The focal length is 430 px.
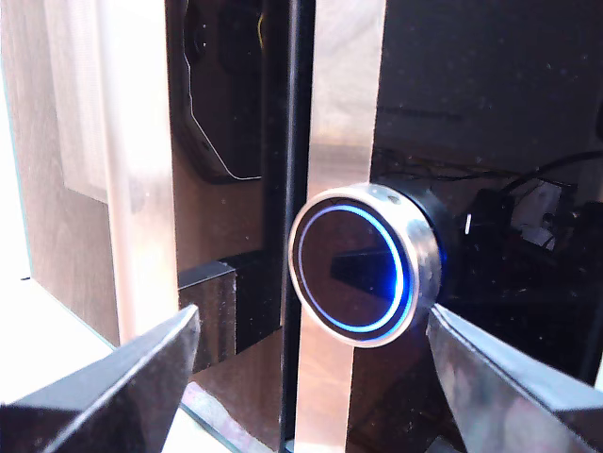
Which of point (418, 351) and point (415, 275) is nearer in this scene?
point (415, 275)

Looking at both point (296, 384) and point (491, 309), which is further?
point (296, 384)

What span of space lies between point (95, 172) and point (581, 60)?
0.904ft

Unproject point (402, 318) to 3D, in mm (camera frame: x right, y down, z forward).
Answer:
(27, 26, 123)

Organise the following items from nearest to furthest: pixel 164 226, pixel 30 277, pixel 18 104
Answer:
pixel 164 226 < pixel 18 104 < pixel 30 277

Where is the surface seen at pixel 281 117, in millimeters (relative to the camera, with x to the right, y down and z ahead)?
(-10, -40, 157)

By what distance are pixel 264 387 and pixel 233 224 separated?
0.08 metres

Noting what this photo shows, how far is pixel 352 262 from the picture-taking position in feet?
0.43

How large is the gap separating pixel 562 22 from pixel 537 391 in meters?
0.08

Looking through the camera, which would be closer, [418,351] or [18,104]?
[418,351]

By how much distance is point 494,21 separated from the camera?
0.11 meters

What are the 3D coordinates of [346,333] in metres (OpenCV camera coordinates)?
(0.012, 0.034, 0.135)

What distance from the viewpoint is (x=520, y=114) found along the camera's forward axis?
4.22 inches

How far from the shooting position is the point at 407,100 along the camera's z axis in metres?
0.12

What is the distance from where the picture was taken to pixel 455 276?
0.13m

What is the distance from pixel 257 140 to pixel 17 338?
1.004 ft

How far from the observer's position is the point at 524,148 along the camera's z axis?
0.11 metres

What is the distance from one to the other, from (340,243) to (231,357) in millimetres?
100

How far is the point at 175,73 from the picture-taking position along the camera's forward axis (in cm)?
16.4

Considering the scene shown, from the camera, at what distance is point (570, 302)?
10.8 centimetres

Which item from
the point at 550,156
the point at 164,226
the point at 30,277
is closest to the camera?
the point at 550,156

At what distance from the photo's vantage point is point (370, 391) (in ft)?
0.51

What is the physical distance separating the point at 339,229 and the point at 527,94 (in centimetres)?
6.1
